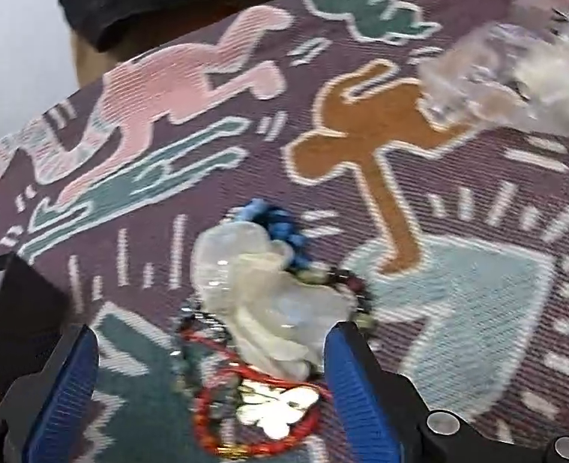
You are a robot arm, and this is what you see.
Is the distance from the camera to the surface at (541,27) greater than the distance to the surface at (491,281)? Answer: yes
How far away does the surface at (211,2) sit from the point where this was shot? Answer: Its depth is about 0.591 m.
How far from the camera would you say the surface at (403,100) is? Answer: About 0.322 m.
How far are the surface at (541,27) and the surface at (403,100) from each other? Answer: Just about 0.119 m.
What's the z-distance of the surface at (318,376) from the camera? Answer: That's 0.221 m.
